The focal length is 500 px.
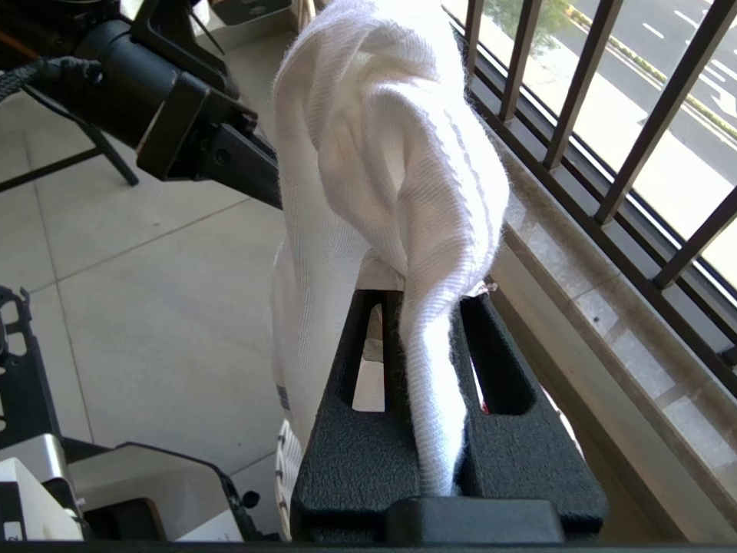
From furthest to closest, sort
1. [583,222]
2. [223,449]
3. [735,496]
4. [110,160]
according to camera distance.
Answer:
[110,160]
[223,449]
[583,222]
[735,496]

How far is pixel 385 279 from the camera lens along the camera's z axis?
0.113 metres

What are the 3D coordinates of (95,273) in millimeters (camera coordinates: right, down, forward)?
(-652, -8, 1194)

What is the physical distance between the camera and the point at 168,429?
3.265ft

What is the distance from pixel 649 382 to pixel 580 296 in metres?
0.153

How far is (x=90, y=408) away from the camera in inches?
40.37

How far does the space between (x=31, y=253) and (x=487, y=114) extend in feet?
3.711

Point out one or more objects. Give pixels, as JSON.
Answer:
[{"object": "window ledge", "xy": [617, 362]}, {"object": "shirt", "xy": [387, 153]}]

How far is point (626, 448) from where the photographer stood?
823 mm

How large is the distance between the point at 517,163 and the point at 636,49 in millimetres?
299

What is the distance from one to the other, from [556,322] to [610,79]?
1.283ft

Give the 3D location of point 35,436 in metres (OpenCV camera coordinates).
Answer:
(-0.362, 0.174, 0.541)

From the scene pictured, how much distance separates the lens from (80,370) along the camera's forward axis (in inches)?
42.18

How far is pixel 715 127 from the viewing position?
56.4 centimetres

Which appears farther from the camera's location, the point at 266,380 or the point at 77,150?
the point at 77,150

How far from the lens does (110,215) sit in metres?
1.283

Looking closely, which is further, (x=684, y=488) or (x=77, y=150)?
(x=77, y=150)

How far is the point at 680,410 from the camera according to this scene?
2.184ft
